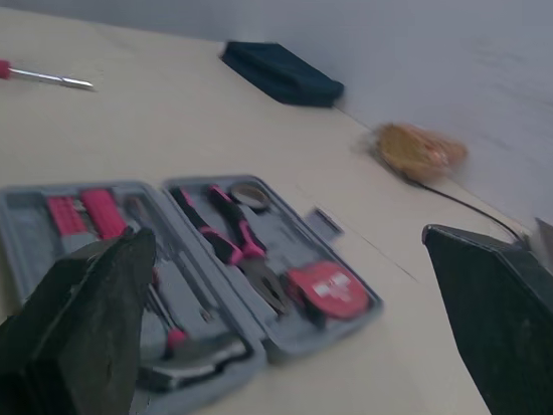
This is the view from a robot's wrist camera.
1. Of the spot at pixel [223, 72] and the spot at pixel [272, 308], is the latter farther from the camera?
no
2. How far away does the spot at pixel [149, 338] sit from the point where this was shot? [centimeters] Leave out the unit.
22.5
3. How far away does the spot at pixel [291, 95] sit from the point where this was shot? [centimeters] Leave out the unit.
73.6
4. Can you tell me which is farther away, the spot at pixel [160, 346] or the spot at pixel [12, 66]?
spot at pixel [12, 66]
